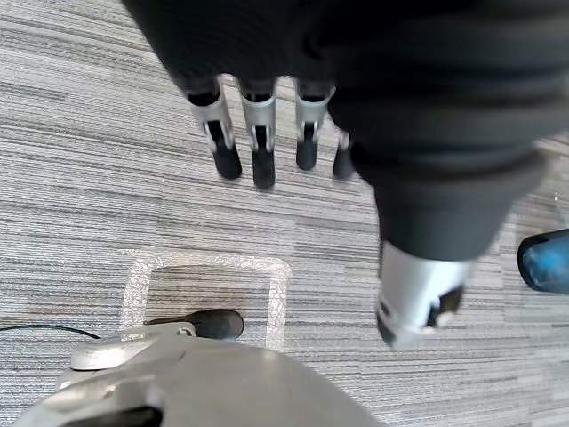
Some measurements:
Next: depth of point (537, 212) minus depth of point (132, 224).

Point (537, 212) sits 37.4 centimetres further back.

Point (481, 232) is less than 3 centimetres from camera, true? (Y/N)

N

From this vantage point, how far off is the taped square seen at (210, 260)?

The camera is 54.9 centimetres from the taped square seen at (210, 260).

depth check: point (192, 140) beyond point (404, 234)? (Y/N)

Y

Compute the norm of the vector from point (132, 224) to point (192, 140).

Estimated: 21.1 centimetres.

does point (193, 198) exceed 40 centimetres in distance from the camera
(Y/N)

Y

What's the range from the camera to point (17, 334)?

About 44.8 centimetres.

